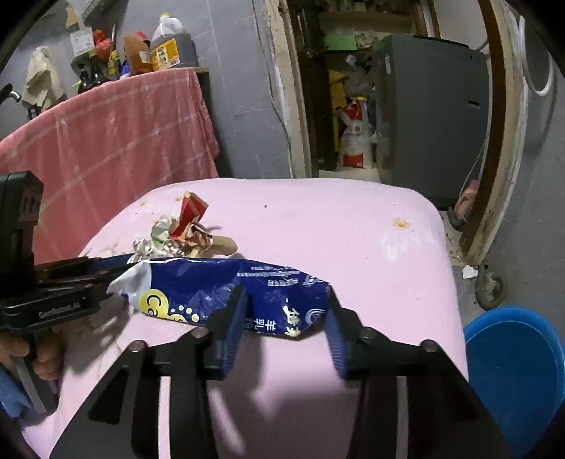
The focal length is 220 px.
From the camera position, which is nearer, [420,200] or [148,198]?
[420,200]

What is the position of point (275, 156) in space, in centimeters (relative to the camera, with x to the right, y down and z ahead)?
(-1.4, -24.2, 63.5)

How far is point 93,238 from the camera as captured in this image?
250 millimetres

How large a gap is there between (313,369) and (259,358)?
0.097 ft

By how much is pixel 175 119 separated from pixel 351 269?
507mm

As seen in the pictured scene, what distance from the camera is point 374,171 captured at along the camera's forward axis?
4.413 feet

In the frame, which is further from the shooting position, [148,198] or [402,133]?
[402,133]

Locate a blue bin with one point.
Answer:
(512, 374)

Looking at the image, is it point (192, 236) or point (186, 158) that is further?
point (186, 158)

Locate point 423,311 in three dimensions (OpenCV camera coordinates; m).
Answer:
(0.087, 0.046, 0.106)

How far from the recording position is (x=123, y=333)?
0.115 metres

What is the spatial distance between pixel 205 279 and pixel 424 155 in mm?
1019

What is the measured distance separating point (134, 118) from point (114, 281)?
37.7cm

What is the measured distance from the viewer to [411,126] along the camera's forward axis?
27.75 inches

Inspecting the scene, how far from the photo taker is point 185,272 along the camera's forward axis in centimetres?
12.4

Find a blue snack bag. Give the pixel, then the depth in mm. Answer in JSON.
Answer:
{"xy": [230, 286], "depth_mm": 121}

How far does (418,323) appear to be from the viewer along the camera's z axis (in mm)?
101

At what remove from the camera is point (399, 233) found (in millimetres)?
160

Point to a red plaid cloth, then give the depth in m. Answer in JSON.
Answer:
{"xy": [106, 141], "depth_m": 0.272}

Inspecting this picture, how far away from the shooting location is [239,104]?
0.546 meters
